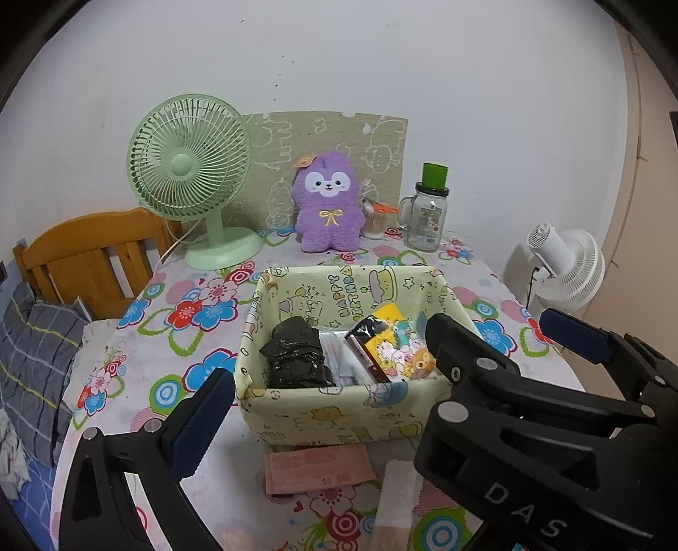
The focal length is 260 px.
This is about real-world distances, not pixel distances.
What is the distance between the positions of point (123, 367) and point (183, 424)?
1.014 ft

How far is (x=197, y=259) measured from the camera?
45.3 cm

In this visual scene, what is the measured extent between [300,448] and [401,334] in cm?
13.9

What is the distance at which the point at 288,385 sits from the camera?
19.0cm

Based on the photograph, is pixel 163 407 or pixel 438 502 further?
pixel 163 407

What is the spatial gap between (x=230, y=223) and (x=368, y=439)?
0.575m

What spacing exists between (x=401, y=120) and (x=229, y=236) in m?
0.469

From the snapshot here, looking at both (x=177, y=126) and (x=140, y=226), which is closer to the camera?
(x=177, y=126)

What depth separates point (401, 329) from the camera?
0.705 ft

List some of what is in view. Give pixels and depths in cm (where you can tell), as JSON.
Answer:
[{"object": "yellow cartoon tissue pack", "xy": [393, 343], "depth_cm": 21.2}, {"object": "white fan", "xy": [568, 263]}, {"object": "toothpick cup", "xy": [373, 221], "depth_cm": 54.9}, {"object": "purple plush toy", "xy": [328, 203], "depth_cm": 47.9}, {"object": "wooden headboard", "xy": [93, 250]}, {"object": "green desk fan", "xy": [190, 169], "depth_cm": 30.3}]

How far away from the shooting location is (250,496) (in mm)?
164

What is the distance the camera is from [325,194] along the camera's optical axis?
47.9 cm

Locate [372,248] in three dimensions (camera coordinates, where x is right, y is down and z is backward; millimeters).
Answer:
(64, -99, -536)

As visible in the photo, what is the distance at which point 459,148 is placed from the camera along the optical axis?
21.19 inches

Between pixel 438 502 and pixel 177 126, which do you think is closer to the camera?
pixel 438 502

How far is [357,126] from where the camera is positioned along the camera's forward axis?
0.495 metres

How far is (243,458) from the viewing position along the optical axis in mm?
194

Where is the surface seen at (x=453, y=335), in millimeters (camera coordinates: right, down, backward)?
(44, 15, -95)
